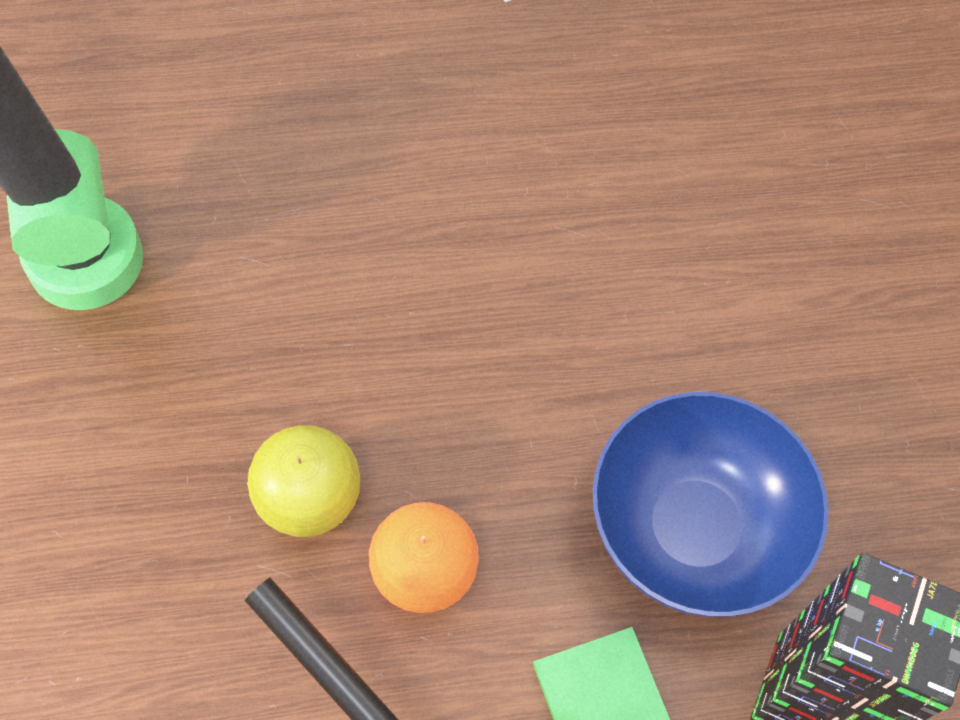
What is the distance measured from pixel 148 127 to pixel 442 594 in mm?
501

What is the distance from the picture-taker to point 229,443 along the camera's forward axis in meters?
1.000

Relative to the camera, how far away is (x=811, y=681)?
2.597 ft

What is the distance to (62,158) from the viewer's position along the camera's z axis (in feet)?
3.025

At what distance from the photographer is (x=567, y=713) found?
2.990 ft

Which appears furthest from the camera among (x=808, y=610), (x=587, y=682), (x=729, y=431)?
(x=729, y=431)

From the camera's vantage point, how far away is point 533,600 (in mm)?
954

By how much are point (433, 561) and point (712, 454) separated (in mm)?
244

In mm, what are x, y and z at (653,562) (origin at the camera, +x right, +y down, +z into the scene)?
(129, 150, 963)

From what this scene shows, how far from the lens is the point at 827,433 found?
3.345ft

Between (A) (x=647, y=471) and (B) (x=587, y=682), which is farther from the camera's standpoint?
(A) (x=647, y=471)

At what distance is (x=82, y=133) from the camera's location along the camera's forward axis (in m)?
1.118

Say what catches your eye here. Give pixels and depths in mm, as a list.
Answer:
- box (867,650): 736 mm

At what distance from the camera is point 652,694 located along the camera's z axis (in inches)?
36.18

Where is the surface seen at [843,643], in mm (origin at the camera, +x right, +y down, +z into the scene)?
(207, 161, 738)

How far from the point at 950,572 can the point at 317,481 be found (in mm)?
477

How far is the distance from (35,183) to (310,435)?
0.262 metres
